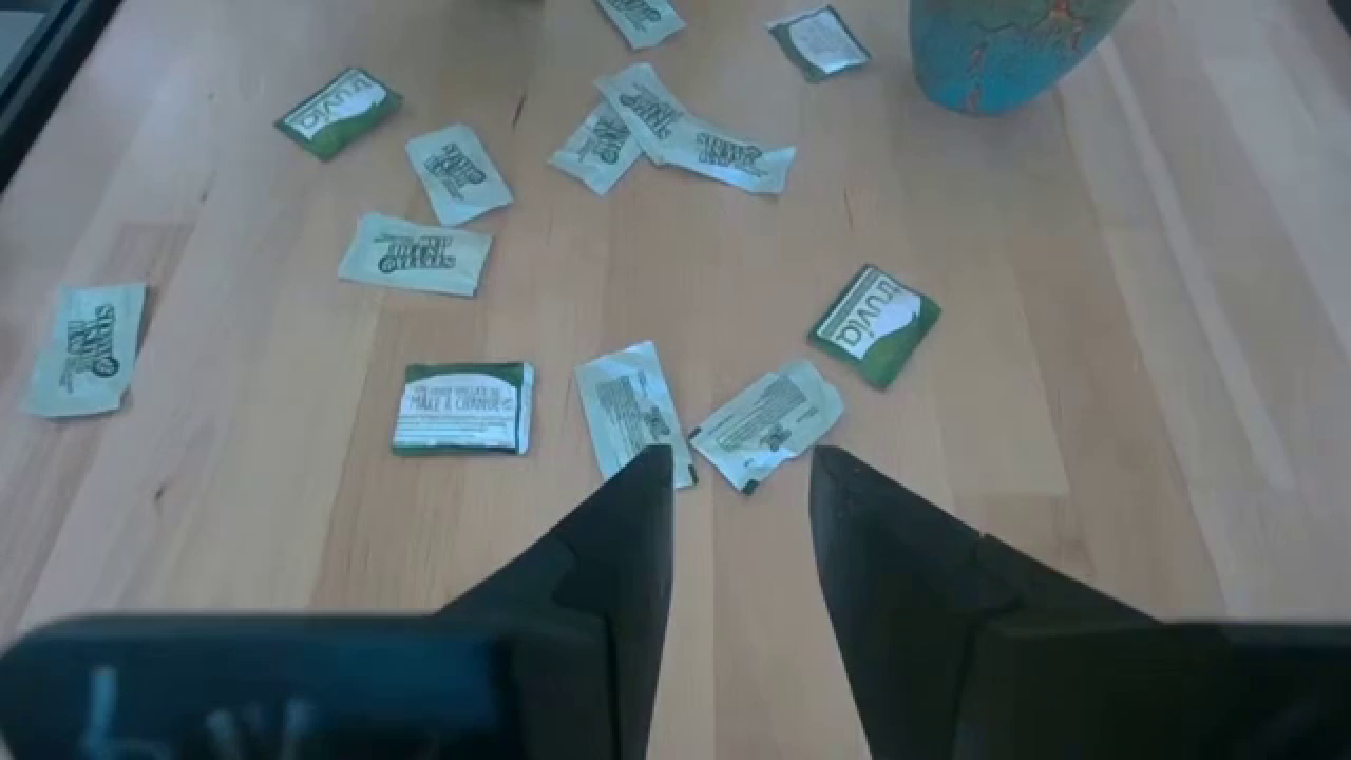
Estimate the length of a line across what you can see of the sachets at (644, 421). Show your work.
True span ≈ 3.4 cm
Edge pixels: (592, 439), (674, 412)
Apparent span = √((674 − 592)² + (439 − 412)²) = 86 px
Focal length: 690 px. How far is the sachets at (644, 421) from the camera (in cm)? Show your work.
Distance from the camera = focal length × true span / apparent span = 690 × 3.4 / 86 = 27.3 cm
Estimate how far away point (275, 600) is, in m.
0.24
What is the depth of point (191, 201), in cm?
31.7
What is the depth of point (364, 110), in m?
0.34
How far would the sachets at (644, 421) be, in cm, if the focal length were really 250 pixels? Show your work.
Distance from the camera = focal length × true span / apparent span = 250 × 3.4 / 86 = 9.9 cm
